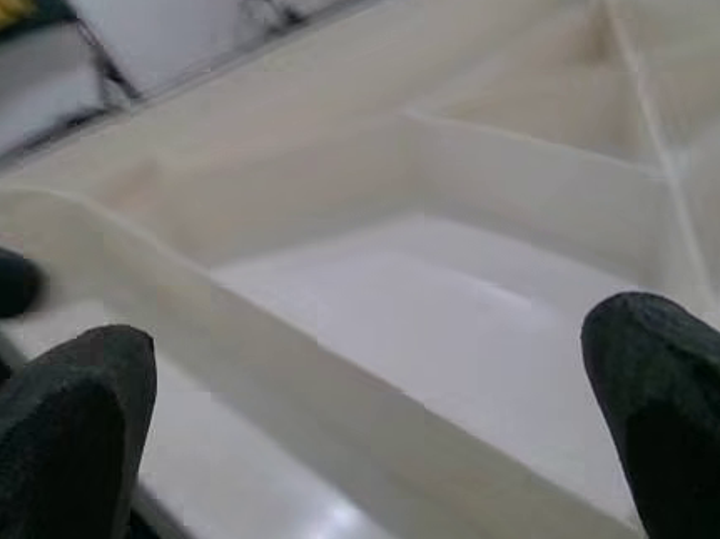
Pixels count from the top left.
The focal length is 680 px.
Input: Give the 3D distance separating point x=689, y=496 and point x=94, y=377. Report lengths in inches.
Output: 2.7 in
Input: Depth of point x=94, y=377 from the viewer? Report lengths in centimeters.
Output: 7.6 cm
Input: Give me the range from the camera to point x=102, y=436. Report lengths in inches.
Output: 3.1 in
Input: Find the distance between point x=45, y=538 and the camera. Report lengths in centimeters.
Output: 6.5 cm
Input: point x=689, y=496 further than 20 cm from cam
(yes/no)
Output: no
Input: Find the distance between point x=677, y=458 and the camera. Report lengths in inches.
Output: 3.1 in
